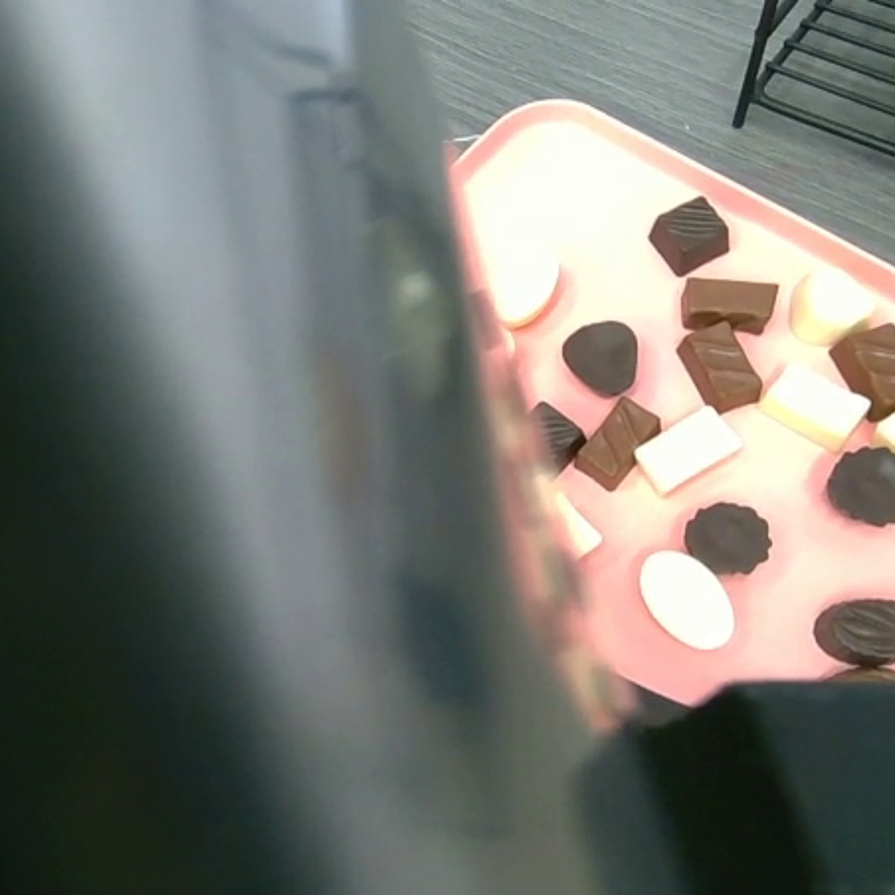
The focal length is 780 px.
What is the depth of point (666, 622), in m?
0.288
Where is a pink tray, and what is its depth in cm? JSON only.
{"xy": [591, 179], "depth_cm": 37.7}
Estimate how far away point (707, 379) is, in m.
0.319
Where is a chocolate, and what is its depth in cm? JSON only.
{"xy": [719, 367], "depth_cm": 31.8}
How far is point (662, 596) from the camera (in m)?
0.290
